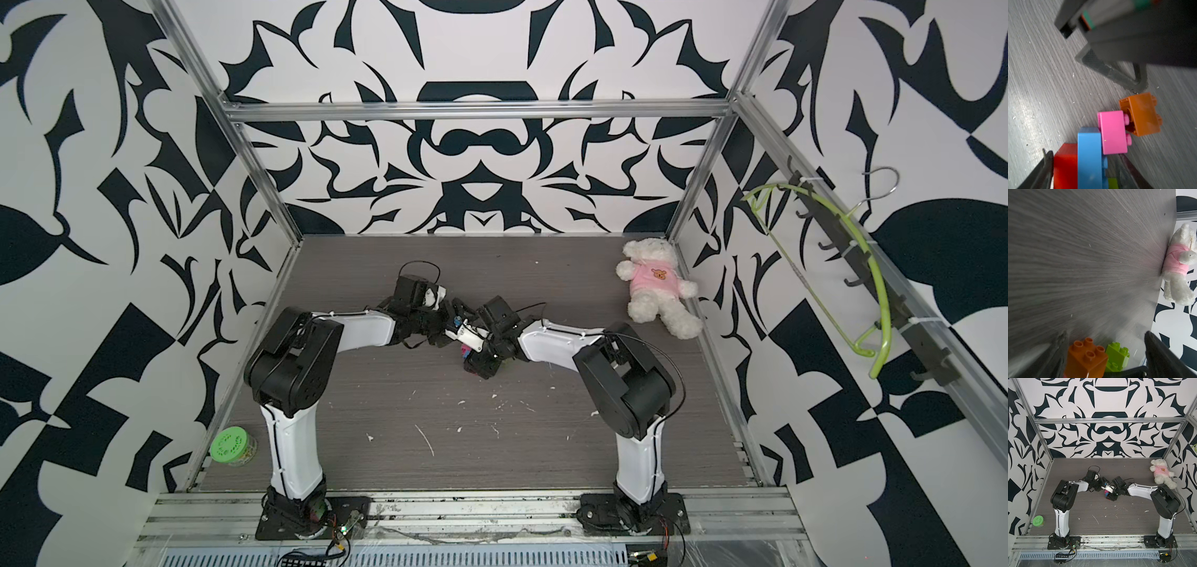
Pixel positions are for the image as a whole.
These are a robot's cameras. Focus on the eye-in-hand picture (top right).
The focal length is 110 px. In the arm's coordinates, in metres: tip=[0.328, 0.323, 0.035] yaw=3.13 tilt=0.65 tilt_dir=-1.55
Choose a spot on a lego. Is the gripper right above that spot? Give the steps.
Lego: at (1111, 132)
Spot straight below the gripper: (1089, 155)
Gap right in the picture: about 0.019 m
Gap up in the picture: about 0.020 m
Picture right, in the arm's axes = (cos(yaw), sin(yaw)) = (cos(3.13), sin(3.13)) = (-1.000, 0.012)
Picture up, in the arm's axes = (-sin(yaw), cos(yaw)) = (-0.012, -1.000)
Move = gap right * picture right + gap up * picture up = 0.019 * (-1.000, 0.012) + 0.020 * (-0.012, -1.000) = (-0.019, -0.020) m
New position = tip + move = (0.328, 0.323) + (-0.019, -0.020) = (0.309, 0.303) m
Distance to move = sqrt((-0.019)^2 + (-0.020)^2) = 0.028 m
Lined up (within 0.02 m)? 0.028 >= 0.02, so no
